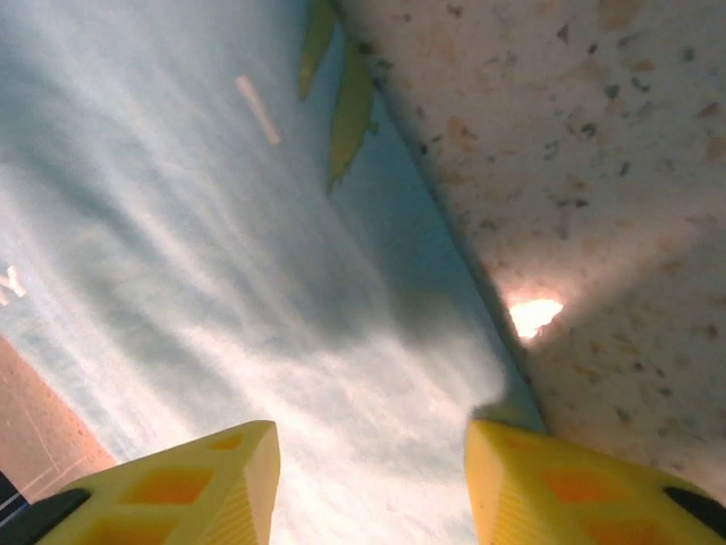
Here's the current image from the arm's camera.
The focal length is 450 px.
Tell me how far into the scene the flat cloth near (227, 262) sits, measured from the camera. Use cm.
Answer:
10.8cm.
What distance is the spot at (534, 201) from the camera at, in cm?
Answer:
6.7cm.
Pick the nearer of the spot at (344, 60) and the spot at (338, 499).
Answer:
The spot at (344, 60).
